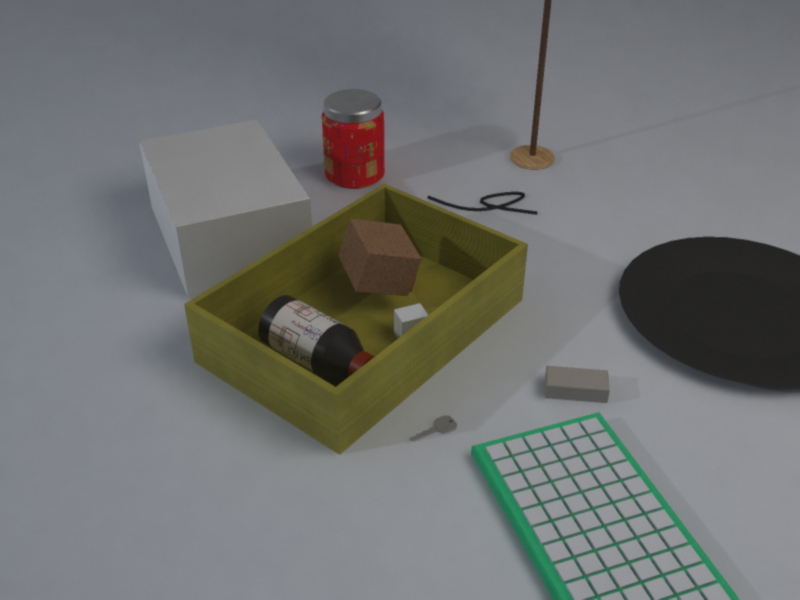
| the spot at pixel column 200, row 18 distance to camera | 66.8 in |
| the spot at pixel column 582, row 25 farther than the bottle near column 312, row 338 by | 31.3 in |
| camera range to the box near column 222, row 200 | 39.2 in |
